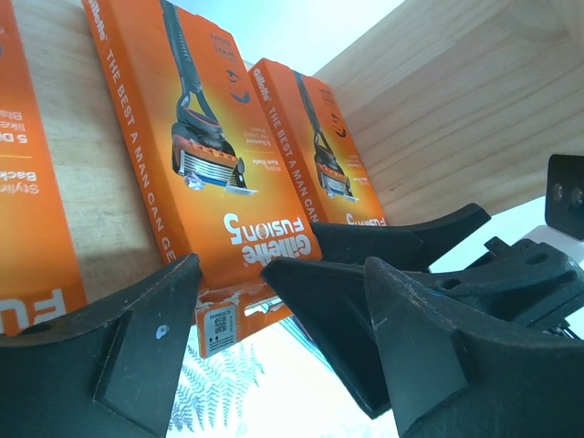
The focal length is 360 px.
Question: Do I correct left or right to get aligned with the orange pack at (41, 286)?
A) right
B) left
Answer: B

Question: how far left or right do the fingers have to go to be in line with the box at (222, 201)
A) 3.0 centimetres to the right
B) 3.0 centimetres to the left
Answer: B

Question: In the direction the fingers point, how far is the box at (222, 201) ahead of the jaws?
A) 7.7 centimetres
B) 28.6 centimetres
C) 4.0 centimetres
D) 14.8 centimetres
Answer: C

